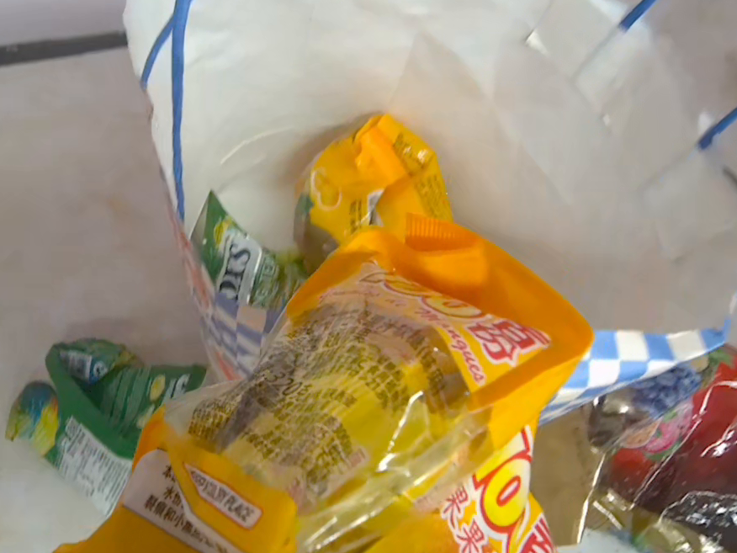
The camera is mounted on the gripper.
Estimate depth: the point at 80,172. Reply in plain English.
From the lens, the point at 80,172 is about 513 mm away.
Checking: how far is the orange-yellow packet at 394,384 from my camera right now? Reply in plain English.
The distance between the lens and the orange-yellow packet at 394,384 is 118 mm.
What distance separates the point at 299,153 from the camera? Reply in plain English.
Measured from the camera, the point at 299,153 is 515 mm away.
